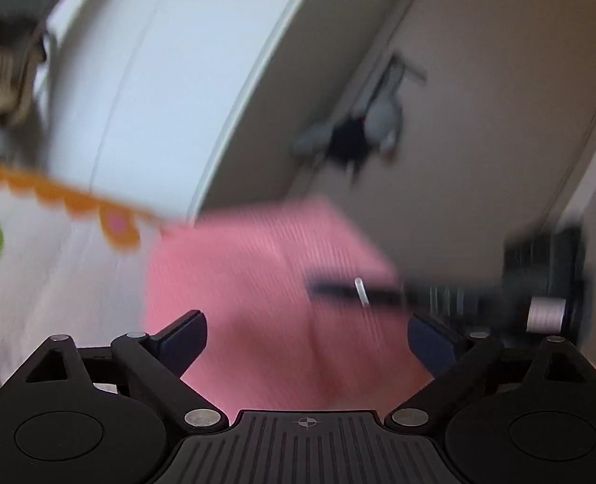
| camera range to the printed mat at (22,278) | 9.4 inches |
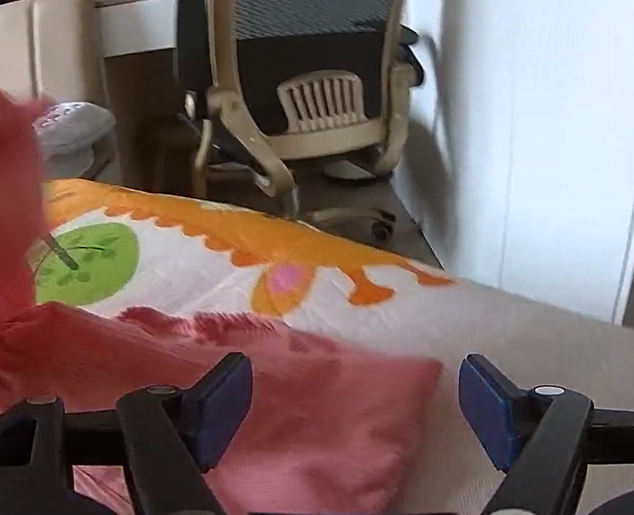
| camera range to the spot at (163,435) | 3.1 inches |
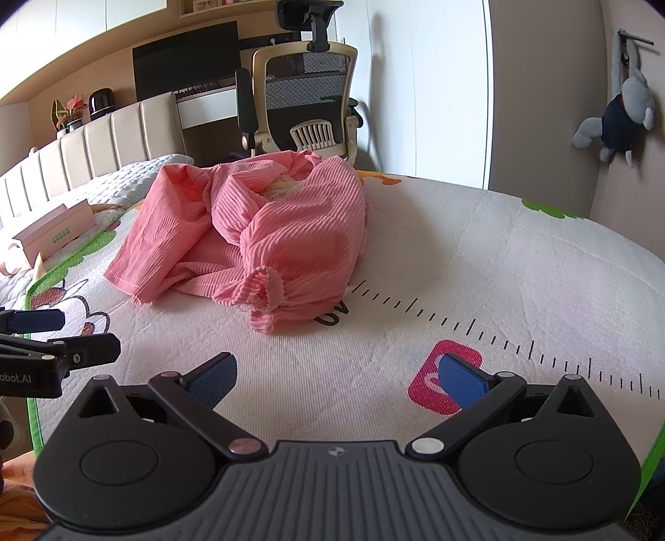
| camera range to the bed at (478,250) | 11.6 inches |
